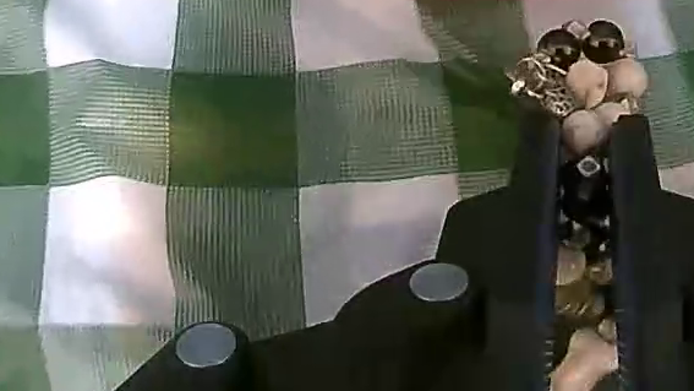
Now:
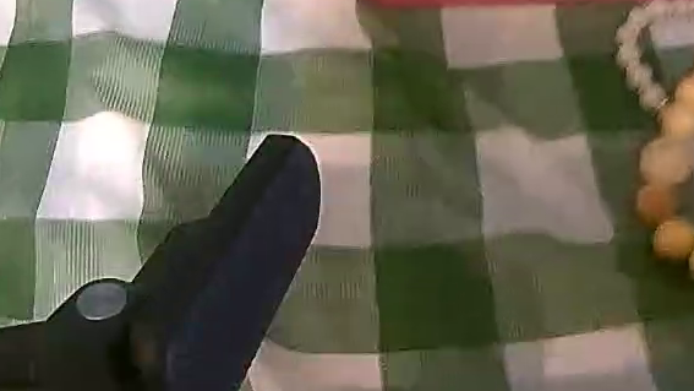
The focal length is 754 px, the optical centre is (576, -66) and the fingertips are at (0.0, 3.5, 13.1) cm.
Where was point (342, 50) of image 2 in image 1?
[401, 63]
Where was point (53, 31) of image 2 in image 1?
[23, 61]
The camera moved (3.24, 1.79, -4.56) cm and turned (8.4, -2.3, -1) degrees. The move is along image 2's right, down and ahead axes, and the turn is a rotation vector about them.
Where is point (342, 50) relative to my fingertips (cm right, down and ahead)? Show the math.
In image 1: (401, 63)
Lens distortion: small
With the camera's turn undone = (401, 63) rotated by (-8.4, 2.3, 1) degrees = (424, 176)
Parallax in y = 176 - 50 = 126 px
Pixels from centre = 176 - (-66) = 242 px
Depth = (focal length * move down - pixels from centre * move ahead) / parallax = (754 * 1.79 - 242 * (-4.56)) / 126 = (1349.66 - (-1103.52)) / 126 = 2453.18 / 126 = 19.5 cm
Right of the camera: about -6.3 cm
Down from the camera: about 3.1 cm
From the fingertips = (right, down, depth) - fingertips = (-6.3, 3.1, 19.5) - (0.0, 3.5, 13.1) = (-6.3, -0.4, 6.4) cm
Between the fingers? no
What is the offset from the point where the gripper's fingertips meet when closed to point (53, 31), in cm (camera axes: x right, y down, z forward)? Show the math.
In image 1: (23, 61)
Lens distortion: large, but it mostly cancels out here
With the camera's turn undone = (23, 61) rotated by (-8.4, 2.3, 1) degrees = (47, 163)
Parallax in y = 163 - 31 = 132 px
Pixels from centre = 163 - (-66) = 229 px
Depth = (focal length * move down - pixels from centre * move ahead) / parallax = (754 * 1.79 - 229 * (-4.56)) / 132 = (1349.66 - (-1044.24)) / 132 = 2393.9 / 132 = 18.1 cm
Right of the camera: about -15.4 cm
Down from the camera: about 2.8 cm
From the fingertips = (right, down, depth) - fingertips = (-15.4, 2.8, 18.1) - (0.0, 3.5, 13.1) = (-15.4, -0.7, 5.0) cm
Between the fingers? no
